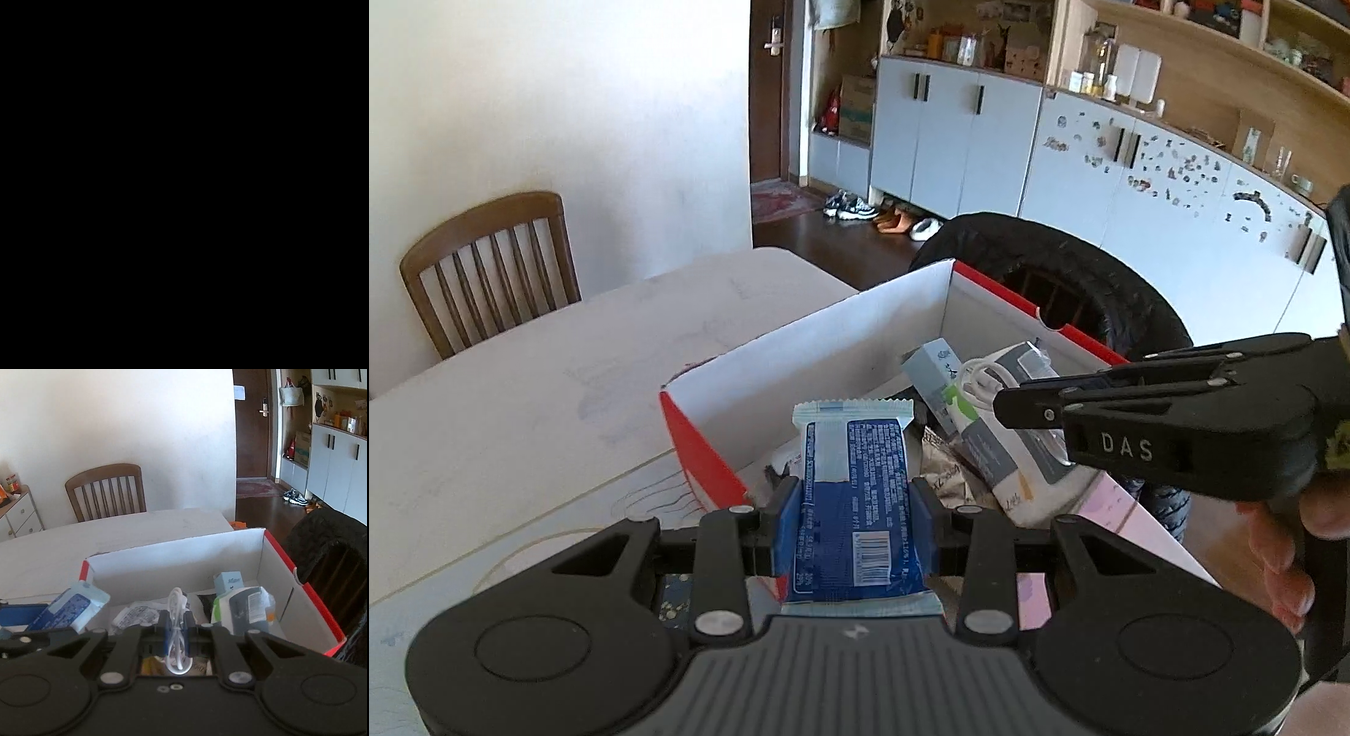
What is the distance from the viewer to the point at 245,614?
0.694ft

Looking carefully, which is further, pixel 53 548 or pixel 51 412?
pixel 51 412

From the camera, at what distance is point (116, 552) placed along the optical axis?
0.993ft

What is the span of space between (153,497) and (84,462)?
47.4 centimetres

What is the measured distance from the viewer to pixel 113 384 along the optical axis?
0.854m

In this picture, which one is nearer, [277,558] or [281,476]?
[277,558]

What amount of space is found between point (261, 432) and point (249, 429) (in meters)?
0.183

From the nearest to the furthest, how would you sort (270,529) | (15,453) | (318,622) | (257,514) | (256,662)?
(256,662) < (318,622) < (15,453) < (270,529) < (257,514)

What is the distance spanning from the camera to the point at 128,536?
0.543 m

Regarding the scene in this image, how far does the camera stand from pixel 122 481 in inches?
46.33

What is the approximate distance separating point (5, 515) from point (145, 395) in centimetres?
97.2

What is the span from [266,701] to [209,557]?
0.973ft

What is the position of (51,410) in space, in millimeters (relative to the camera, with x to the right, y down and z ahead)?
(-725, -810, 855)

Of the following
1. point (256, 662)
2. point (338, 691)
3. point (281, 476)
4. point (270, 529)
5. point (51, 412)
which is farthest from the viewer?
point (281, 476)

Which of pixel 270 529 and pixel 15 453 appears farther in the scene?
pixel 270 529

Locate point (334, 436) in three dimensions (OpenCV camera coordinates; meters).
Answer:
(1.446, -1.136, 1.490)

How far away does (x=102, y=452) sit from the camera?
3.544 ft

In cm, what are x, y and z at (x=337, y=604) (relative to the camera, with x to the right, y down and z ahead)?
(48.9, 15.6, 54.9)

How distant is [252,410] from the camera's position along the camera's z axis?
236.2 centimetres

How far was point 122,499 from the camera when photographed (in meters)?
1.235

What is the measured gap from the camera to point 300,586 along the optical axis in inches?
9.33

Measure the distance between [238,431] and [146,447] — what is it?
2003 mm

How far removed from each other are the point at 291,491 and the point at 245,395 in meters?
1.412
